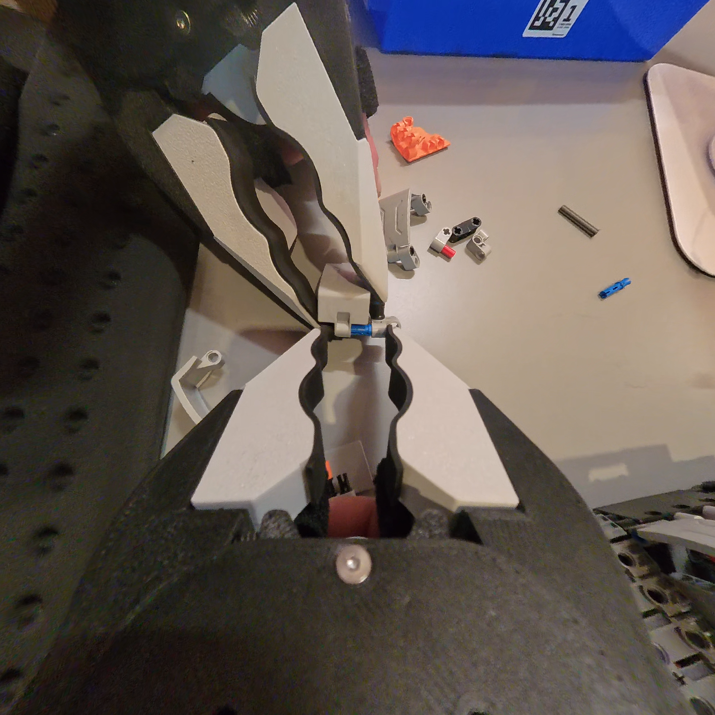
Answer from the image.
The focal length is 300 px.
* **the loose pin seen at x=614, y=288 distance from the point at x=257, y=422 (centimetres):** 24.5
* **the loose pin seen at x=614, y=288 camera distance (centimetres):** 20.4
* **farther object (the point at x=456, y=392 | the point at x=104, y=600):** point at x=456, y=392
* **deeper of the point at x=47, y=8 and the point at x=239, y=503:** point at x=47, y=8
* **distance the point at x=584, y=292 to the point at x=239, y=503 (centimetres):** 24.1
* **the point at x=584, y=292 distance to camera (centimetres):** 20.5
